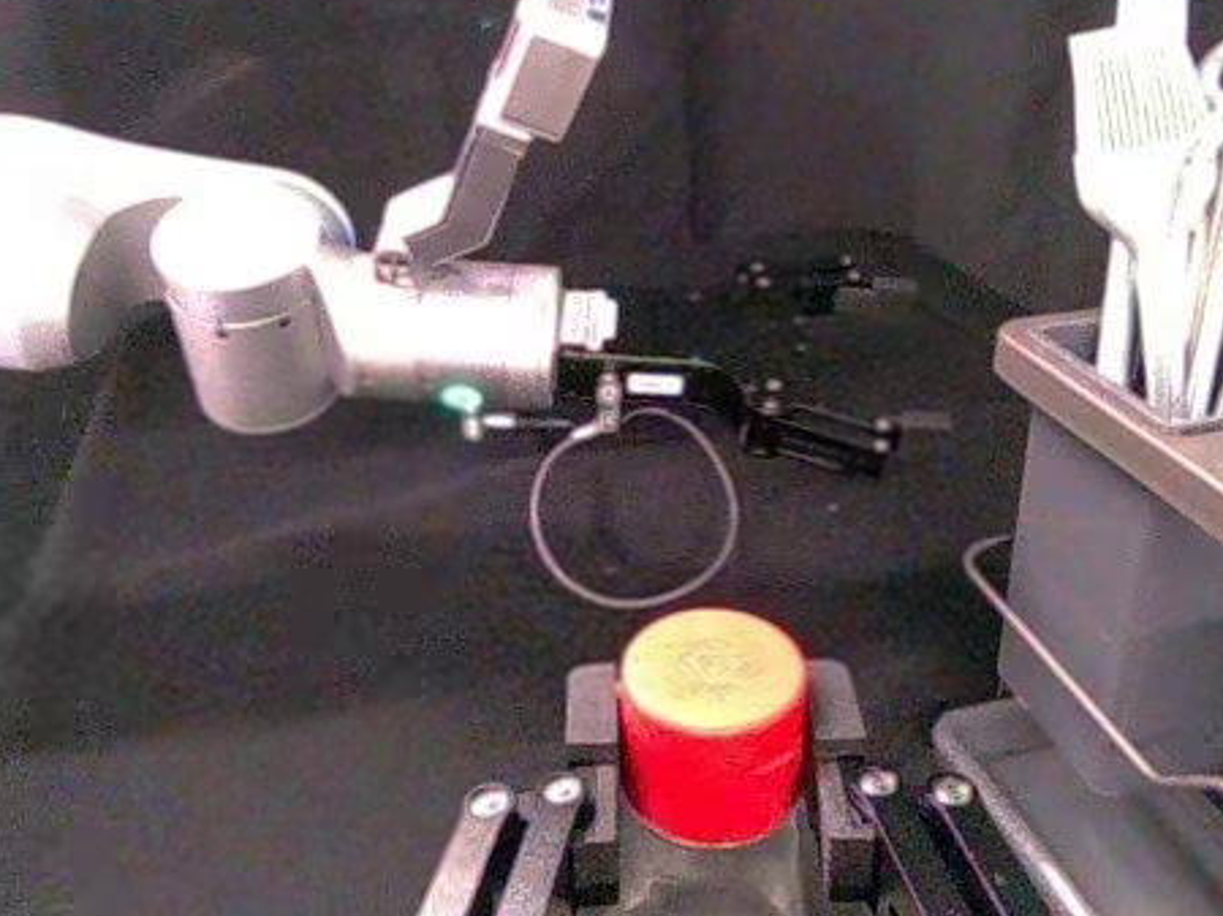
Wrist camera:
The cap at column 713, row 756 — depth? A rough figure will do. ~13 cm.
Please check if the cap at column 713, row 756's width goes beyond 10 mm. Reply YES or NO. YES.
